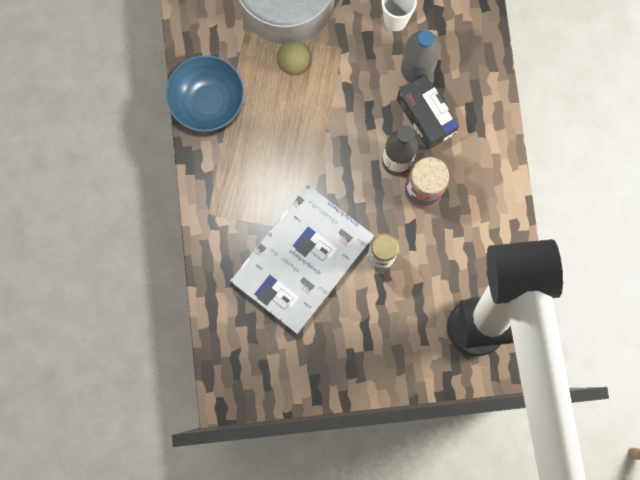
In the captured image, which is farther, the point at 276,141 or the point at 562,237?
the point at 562,237

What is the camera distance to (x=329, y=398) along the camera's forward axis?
210.3 cm

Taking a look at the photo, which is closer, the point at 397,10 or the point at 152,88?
the point at 397,10

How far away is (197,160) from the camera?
2170 millimetres

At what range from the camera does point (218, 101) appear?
2.182 meters

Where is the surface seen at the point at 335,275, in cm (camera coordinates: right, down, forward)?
(3.0, 6.9, 211.2)

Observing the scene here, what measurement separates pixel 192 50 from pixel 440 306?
717mm

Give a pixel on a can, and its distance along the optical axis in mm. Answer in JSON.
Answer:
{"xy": [383, 251], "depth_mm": 2008}

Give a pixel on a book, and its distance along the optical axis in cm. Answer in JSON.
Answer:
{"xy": [302, 258], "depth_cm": 211.7}

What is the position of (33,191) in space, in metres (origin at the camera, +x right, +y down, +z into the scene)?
(-0.738, -0.125, 2.796)

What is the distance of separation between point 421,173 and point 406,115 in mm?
213

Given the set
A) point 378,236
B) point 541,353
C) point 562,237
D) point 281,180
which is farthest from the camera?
point 562,237

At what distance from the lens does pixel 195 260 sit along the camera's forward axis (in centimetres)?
214.1

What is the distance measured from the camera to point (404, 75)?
2180 millimetres

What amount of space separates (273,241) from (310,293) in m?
0.125

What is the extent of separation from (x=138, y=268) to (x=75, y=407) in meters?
0.381

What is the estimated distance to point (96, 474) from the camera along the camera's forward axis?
2.695 m

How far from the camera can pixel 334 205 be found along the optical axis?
6.994 ft

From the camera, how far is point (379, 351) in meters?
2.115
